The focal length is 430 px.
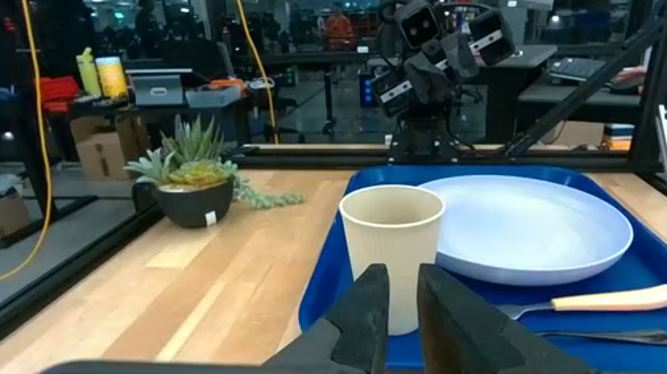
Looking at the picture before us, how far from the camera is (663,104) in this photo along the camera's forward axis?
622 millimetres

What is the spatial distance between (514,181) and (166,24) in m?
3.788

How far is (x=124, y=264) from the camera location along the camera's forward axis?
19.30 inches

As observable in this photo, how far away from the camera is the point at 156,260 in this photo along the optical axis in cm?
49.7

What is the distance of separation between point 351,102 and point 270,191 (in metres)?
3.318

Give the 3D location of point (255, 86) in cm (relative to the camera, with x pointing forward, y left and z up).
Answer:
(246.2, 43.5, 56.3)

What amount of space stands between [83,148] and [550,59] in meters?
3.529

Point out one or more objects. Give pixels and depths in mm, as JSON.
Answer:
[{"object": "fork", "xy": [601, 300], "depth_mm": 347}, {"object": "spoon", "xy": [595, 336], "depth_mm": 323}]

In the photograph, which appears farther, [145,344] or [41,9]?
[41,9]

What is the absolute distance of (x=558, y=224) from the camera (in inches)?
18.92

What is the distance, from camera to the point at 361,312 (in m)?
0.075

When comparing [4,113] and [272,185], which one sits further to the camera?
[4,113]

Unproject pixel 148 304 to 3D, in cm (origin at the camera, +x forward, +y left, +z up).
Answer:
(41.5, 17.7, -11.4)

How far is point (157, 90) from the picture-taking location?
2118 millimetres

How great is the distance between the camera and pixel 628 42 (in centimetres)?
62.2

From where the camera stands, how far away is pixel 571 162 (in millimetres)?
679

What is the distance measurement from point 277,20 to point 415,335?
3.748 metres

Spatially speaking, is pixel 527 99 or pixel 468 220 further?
pixel 527 99
